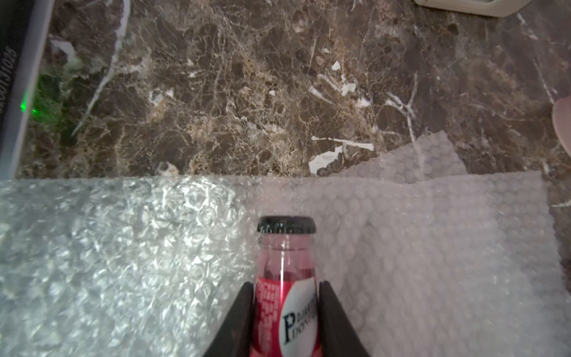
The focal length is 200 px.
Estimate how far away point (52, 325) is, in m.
0.102
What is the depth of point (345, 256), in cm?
14.3
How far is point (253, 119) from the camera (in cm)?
15.3
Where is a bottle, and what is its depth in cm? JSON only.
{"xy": [284, 333], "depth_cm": 7.3}
